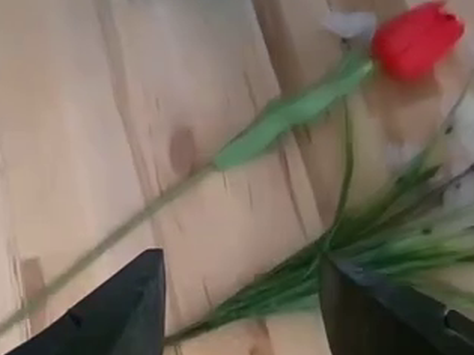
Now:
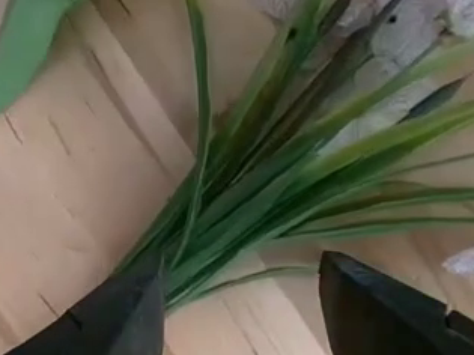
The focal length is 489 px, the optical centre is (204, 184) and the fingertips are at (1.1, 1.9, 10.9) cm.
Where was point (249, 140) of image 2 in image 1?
[362, 227]
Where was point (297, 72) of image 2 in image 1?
[397, 200]
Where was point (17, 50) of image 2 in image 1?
[249, 143]
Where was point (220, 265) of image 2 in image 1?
[309, 293]
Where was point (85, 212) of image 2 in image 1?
[247, 242]
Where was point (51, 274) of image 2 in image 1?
[214, 271]
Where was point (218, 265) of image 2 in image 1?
[308, 293]
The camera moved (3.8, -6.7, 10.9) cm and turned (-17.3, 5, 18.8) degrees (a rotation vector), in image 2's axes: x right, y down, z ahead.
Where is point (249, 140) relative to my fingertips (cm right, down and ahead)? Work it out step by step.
In image 1: (362, 227)
Lens distortion: small
Corrected for the turn = (362, 227) rotated by (17.3, -5, -18.8) degrees = (302, 33)
Disparity in y = 33 - 140 = -107 px
Pixels from centre = 33 - 184 = -151 px
Depth = (focal length * move down - pixels from centre * move ahead) / disparity = (489 * (-6.7) - (-151) * 10.9) / (-107) = (-3276.3 - (-1645.9)) / (-107) = -1630.4 / (-107) = 15.2 cm
Right of the camera = (x - centre x) * depth / focal length = (249 - 204) * 15.2 / 489 = 1.4 cm
Down from the camera = (y - centre y) * depth / focal length = (140 - 184) * 15.2 / 489 = -1.4 cm
From the fingertips = (right, down, depth) - fingertips = (1.4, -1.4, 15.2) - (1.1, 1.9, 10.9) = (0.3, -3.3, 4.3) cm
Would closing now pinch that exact spot? no
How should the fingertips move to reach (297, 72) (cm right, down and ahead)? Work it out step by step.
In image 1: (397, 200)
Lens distortion: small
Corrected for the turn = (397, 200) rotated by (17.3, -5, -18.8) degrees = (329, -6)
Disparity in y = -6 - 72 = -78 px
Pixels from centre = -6 - 184 = -190 px
Depth = (focal length * move down - pixels from centre * move ahead) / disparity = (489 * (-6.7) - (-190) * 10.9) / (-78) = (-3276.3 - (-2071)) / (-78) = -1205.3 / (-78) = 15.5 cm
Right of the camera = (x - centre x) * depth / focal length = (297 - 204) * 15.5 / 489 = 2.9 cm
Down from the camera = (y - centre y) * depth / focal length = (72 - 184) * 15.5 / 489 = -3.6 cm
From the fingertips = (right, down, depth) - fingertips = (2.9, -3.6, 15.5) - (1.1, 1.9, 10.9) = (1.8, -5.5, 4.6) cm
Would closing now pinch that exact spot? no
